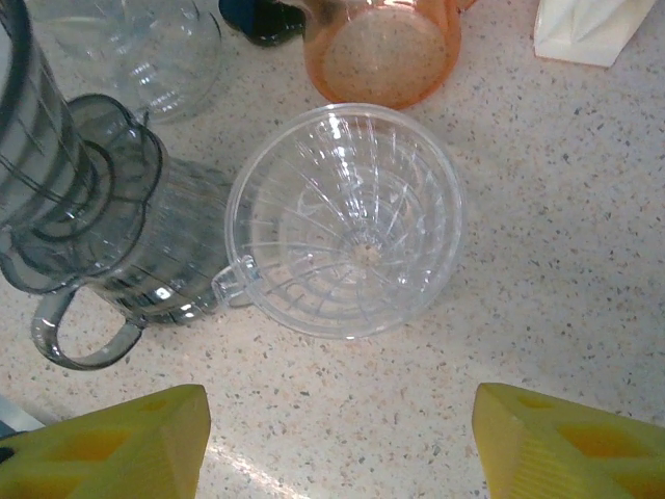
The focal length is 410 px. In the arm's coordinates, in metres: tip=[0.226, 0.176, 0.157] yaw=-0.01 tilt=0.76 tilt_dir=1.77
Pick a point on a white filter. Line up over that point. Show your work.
White filter: at (585, 31)
Going straight down, the gripper lands at: (389, 383)
Offset right in the picture ≈ 0.129 m
Offset up in the picture ≈ 0.202 m
Picture right, in the arm's axes = (cos(yaw), sin(yaw)) = (cos(-0.01), sin(-0.01)) = (1.000, -0.010)
Picture up, in the arm's axes = (-sin(yaw), cos(yaw)) = (0.010, 1.000)
Move = offset right × picture right + offset up × picture up = 0.129 × (1.000, -0.010) + 0.202 × (0.010, 1.000) = (0.131, 0.201) m
Target = tip + move = (0.226, 0.176) + (0.131, 0.201) = (0.357, 0.377) m
Length of the move = √(0.131² + 0.201²) = 0.240 m
Lined up before the move (within 0.02 m)? 0.240 ≥ 0.02, so no
